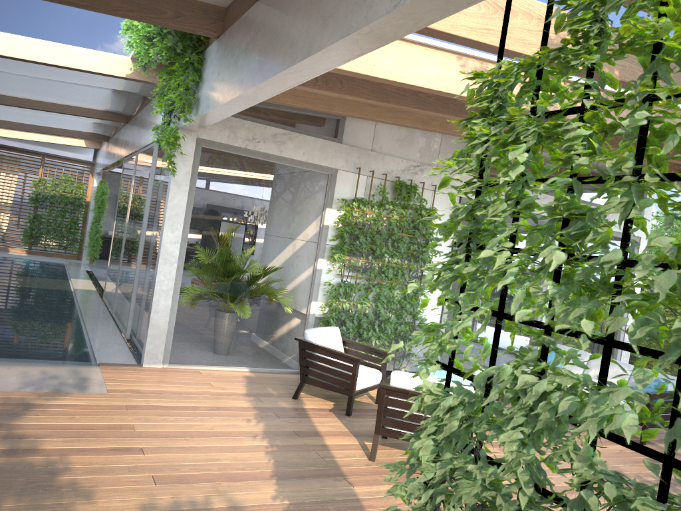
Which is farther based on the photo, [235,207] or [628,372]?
[628,372]

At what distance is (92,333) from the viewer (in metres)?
8.10

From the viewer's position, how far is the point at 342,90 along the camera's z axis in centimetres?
594

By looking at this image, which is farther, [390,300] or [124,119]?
[124,119]

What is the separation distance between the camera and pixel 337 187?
298 inches

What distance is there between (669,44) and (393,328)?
6696 mm

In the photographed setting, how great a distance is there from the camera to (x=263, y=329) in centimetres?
730

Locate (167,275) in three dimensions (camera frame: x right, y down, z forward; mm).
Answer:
(-1959, 222, 6668)

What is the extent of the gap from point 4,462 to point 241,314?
3.59 metres

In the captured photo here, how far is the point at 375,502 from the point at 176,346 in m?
3.59

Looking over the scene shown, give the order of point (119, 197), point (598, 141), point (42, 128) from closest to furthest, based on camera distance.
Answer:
point (598, 141) < point (119, 197) < point (42, 128)

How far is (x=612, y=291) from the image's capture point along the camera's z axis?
149 centimetres

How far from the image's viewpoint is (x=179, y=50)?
5.69 meters

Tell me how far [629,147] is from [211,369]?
6128 mm

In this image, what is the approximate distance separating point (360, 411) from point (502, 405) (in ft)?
15.5

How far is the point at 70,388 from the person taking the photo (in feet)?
18.0

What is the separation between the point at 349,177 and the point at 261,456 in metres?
4.08

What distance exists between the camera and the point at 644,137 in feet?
4.83

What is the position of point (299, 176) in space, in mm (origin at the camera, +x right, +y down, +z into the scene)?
(-509, -981, 7339)

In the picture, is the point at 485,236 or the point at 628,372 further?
the point at 628,372

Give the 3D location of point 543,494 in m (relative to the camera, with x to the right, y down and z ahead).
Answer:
(0.56, 0.66, 1.62)

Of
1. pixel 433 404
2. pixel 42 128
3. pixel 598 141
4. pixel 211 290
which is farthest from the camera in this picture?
pixel 42 128

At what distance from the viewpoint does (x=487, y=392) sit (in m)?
1.85
